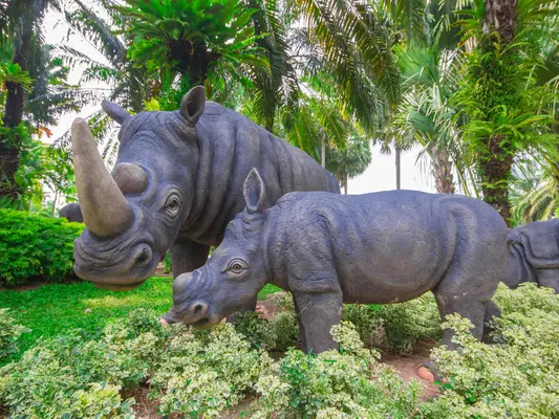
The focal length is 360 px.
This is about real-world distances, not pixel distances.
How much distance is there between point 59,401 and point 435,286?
8.72 ft

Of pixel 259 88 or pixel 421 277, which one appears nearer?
pixel 421 277

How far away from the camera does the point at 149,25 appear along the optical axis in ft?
14.2

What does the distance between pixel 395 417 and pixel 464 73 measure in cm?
588

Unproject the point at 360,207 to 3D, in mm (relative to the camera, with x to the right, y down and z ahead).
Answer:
(632, -12, 2849)

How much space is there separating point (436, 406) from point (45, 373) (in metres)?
2.30

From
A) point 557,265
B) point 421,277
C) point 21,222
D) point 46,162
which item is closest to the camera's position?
point 421,277

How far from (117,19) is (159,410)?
12.0 metres

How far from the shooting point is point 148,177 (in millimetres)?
2493

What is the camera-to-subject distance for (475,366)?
2.40 metres

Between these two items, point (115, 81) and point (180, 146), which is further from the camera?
point (115, 81)

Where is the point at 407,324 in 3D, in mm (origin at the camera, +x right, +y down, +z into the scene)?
(1268, 1139, 3611)

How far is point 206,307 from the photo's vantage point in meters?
2.44

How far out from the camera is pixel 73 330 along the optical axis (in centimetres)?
284

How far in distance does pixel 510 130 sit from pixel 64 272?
29.4 ft

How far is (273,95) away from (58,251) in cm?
616

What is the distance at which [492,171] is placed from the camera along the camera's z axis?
545cm

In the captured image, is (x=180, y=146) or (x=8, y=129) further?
(x=8, y=129)

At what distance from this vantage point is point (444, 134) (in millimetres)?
8604

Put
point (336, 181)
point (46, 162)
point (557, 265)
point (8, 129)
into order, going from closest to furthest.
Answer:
point (336, 181)
point (557, 265)
point (8, 129)
point (46, 162)

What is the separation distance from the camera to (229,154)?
307 cm

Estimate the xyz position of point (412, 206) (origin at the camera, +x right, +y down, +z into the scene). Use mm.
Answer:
(1058, -21, 2896)

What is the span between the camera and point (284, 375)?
204cm
